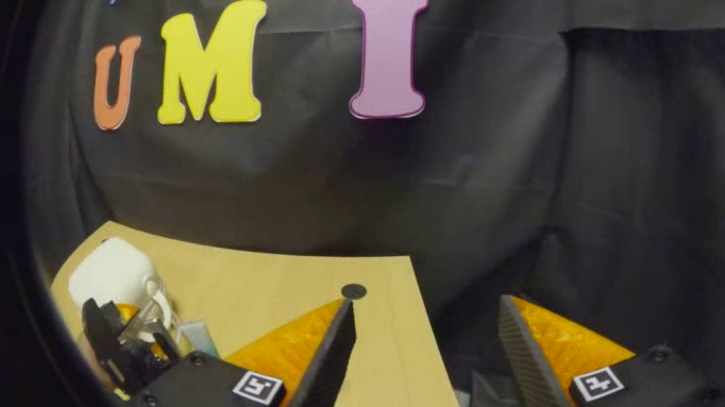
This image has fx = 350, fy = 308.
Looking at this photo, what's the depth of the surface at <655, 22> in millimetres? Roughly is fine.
I'd say 361 millimetres.
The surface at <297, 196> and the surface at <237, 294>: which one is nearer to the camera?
The surface at <237, 294> is the nearer one.
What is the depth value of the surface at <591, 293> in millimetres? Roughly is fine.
Somewhere near 690 millimetres.
